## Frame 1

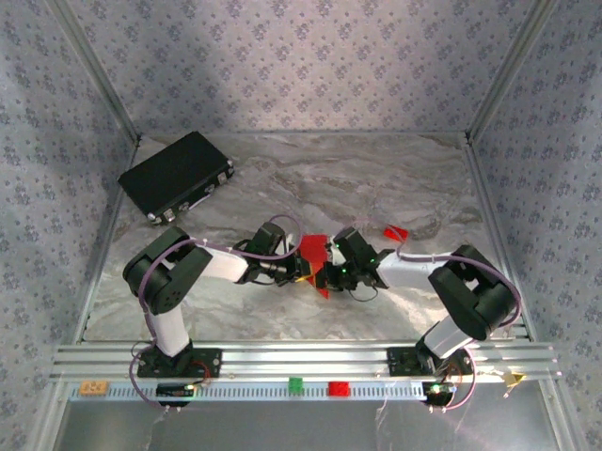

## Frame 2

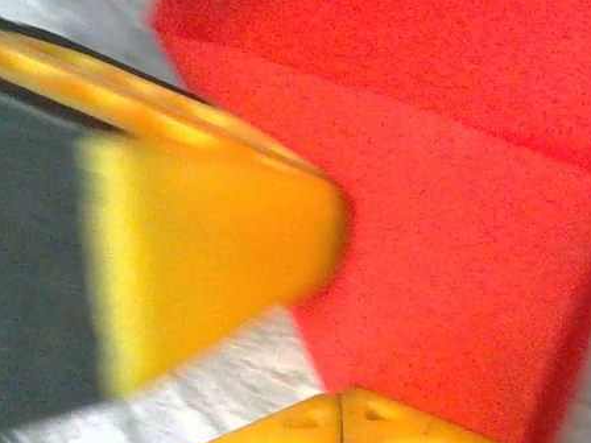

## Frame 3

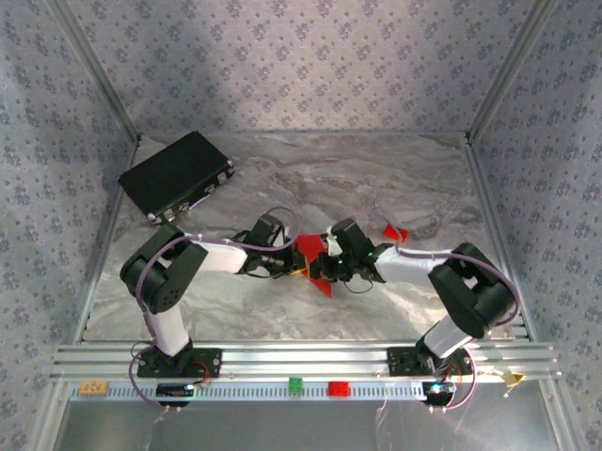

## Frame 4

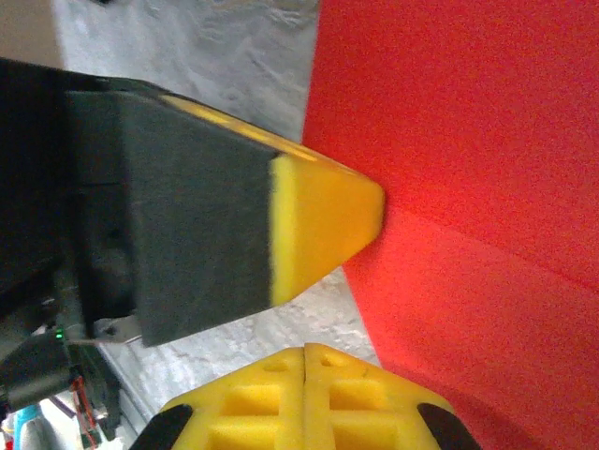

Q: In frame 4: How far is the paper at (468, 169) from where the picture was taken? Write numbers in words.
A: nine centimetres
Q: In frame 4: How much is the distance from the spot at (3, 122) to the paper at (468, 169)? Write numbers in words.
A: ten centimetres
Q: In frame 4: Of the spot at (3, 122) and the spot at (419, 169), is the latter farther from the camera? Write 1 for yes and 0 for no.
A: 1
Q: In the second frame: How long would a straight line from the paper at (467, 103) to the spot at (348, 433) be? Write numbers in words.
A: five centimetres
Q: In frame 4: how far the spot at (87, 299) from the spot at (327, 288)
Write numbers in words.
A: seven centimetres
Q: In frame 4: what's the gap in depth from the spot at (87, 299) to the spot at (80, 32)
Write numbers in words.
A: sixteen centimetres
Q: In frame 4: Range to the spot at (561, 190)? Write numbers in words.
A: seven centimetres
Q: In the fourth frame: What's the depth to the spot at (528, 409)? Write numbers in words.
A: nine centimetres
